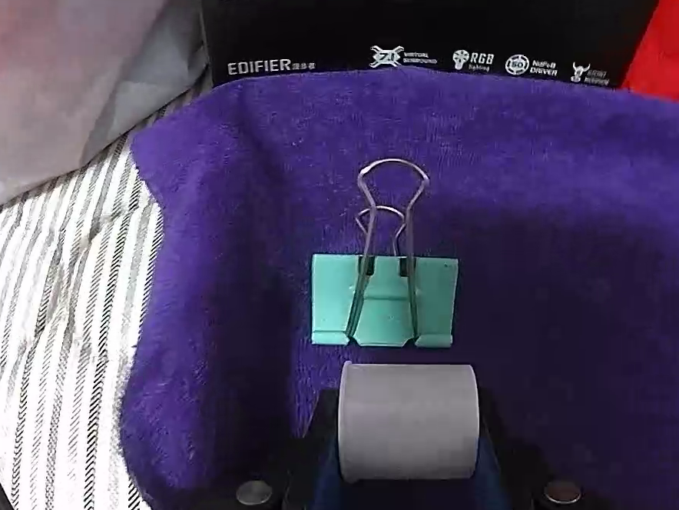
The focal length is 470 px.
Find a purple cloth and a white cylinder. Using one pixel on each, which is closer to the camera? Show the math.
Purple cloth: at (645, 326), depth ≈ 15.3 cm
White cylinder: at (411, 423), depth ≈ 10.0 cm
Depths: 10.0 < 15.3
Closer: white cylinder
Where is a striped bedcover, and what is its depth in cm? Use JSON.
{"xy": [22, 308], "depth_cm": 13.4}
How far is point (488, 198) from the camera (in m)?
0.172
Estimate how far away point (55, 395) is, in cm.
12.2
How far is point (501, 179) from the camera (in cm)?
17.5
